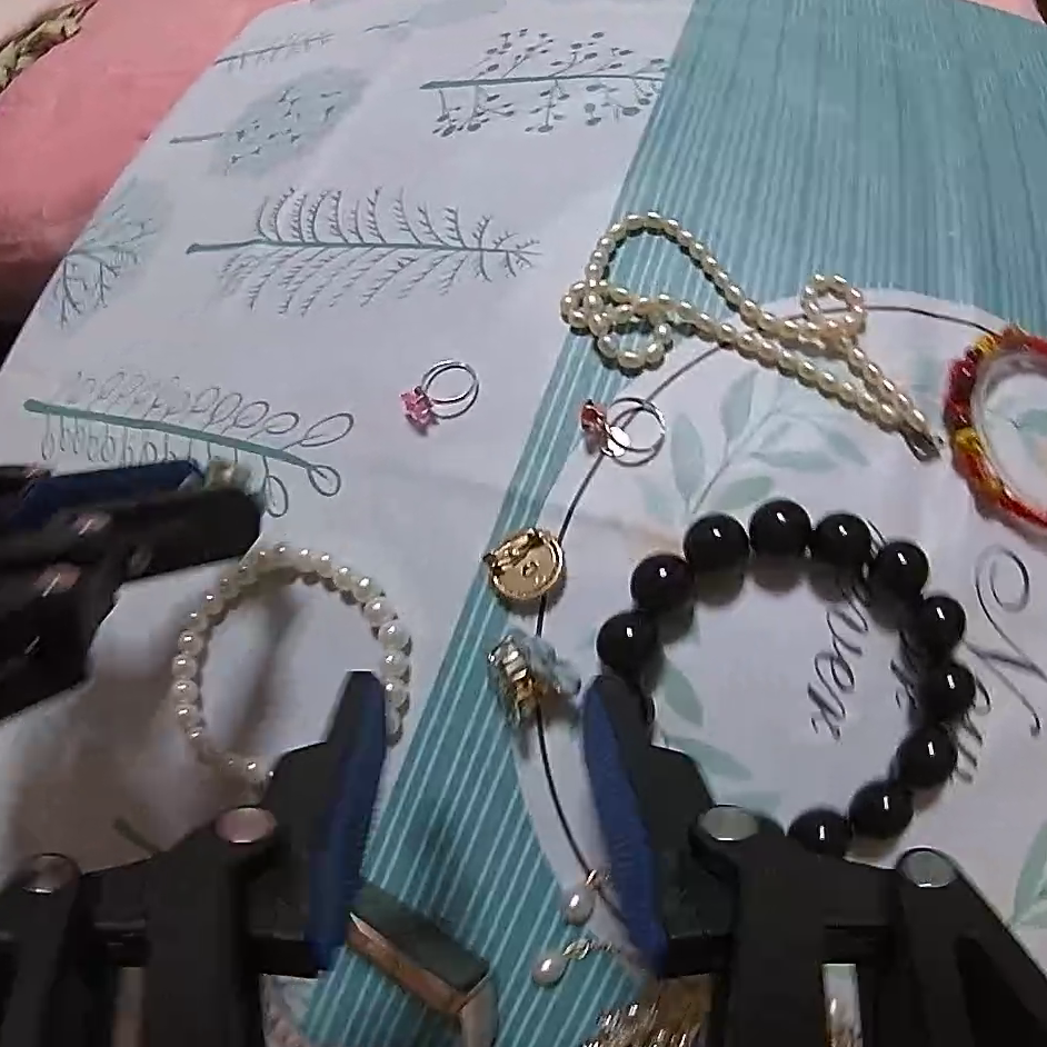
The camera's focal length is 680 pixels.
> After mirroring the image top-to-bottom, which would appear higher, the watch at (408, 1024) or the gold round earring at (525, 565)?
the watch
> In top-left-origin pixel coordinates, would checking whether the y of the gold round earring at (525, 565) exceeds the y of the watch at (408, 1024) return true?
no
